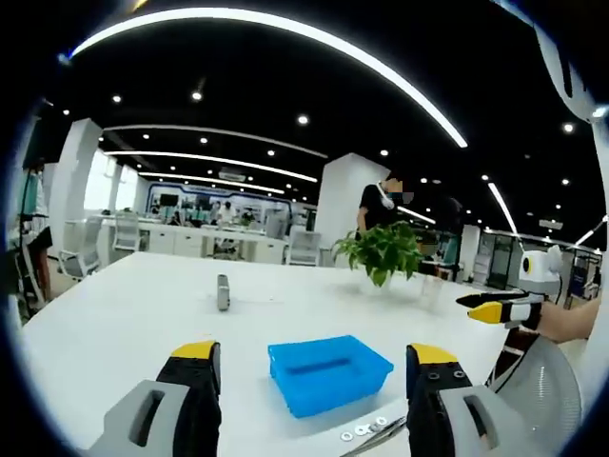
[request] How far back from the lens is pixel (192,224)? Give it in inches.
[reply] about 186.5 in
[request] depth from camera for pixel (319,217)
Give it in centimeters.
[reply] about 415.7 cm
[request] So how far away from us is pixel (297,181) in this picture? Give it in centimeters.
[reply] about 524.9 cm
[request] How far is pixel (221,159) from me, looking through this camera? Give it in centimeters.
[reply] about 436.6 cm
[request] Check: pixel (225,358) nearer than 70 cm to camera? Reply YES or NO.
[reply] YES
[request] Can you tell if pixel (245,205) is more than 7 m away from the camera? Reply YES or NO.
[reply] NO
